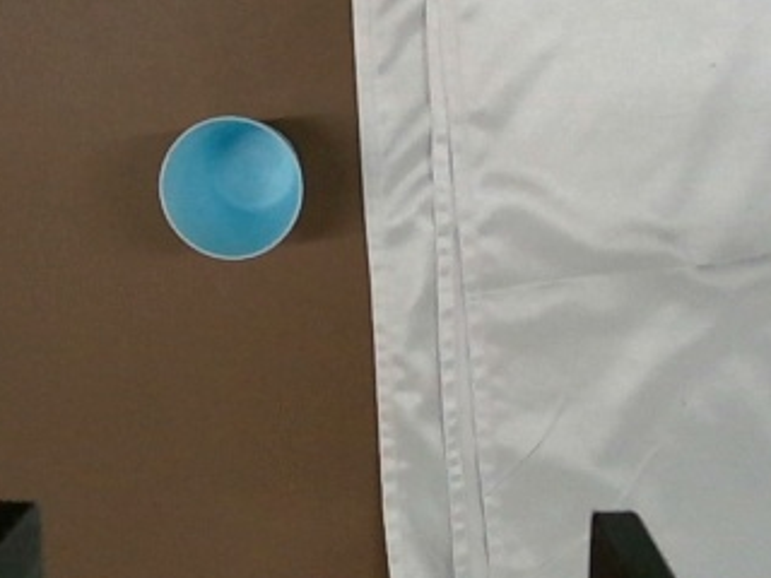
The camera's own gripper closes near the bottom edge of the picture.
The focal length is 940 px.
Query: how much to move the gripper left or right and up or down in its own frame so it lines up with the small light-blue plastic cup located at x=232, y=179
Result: Move the gripper 7.9 centimetres to the left and 3.9 centimetres up.
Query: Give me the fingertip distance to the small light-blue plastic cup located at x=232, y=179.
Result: 42.7 centimetres from the fingertips.
